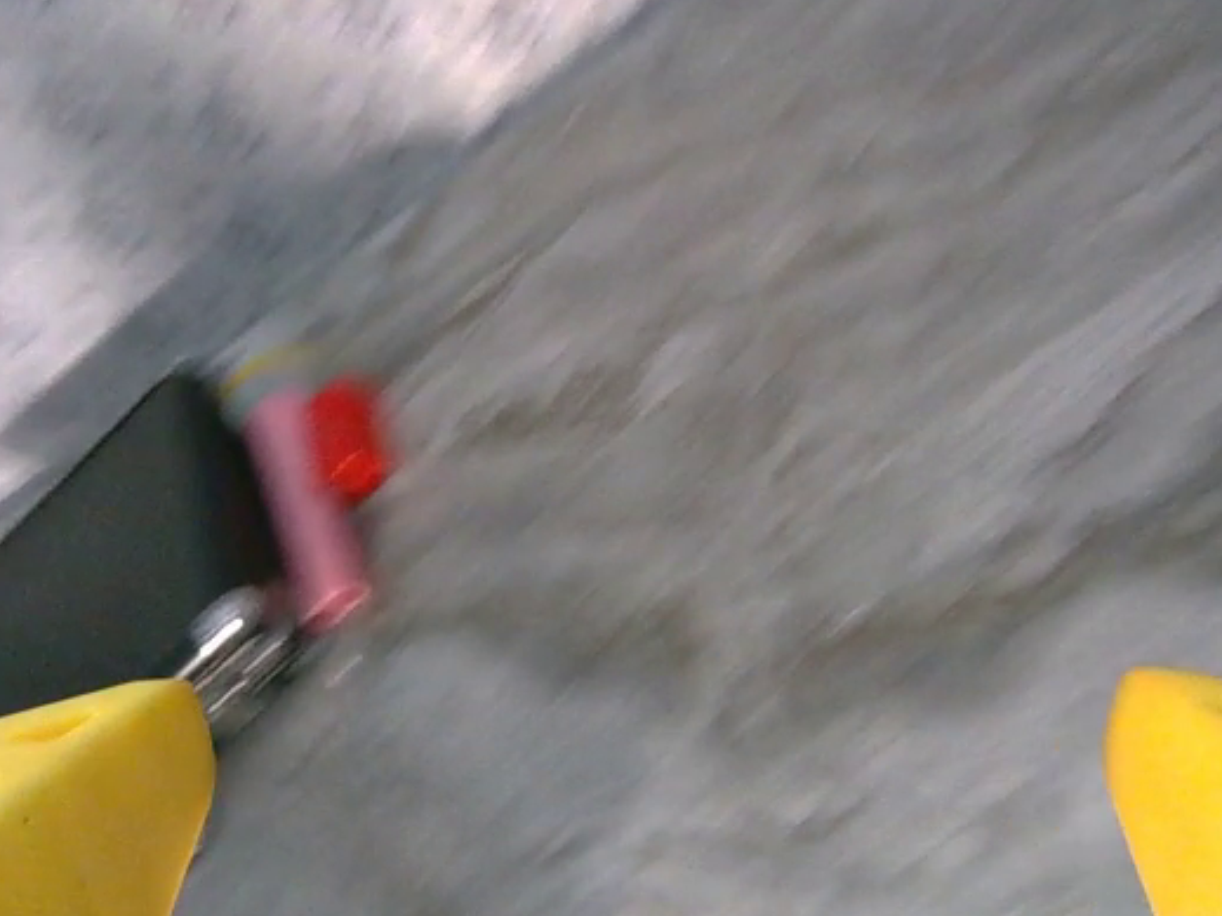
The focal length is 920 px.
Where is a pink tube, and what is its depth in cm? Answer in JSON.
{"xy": [323, 552], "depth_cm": 46.0}
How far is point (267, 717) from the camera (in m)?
0.457
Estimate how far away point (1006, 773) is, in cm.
27.6
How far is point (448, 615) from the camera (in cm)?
42.4
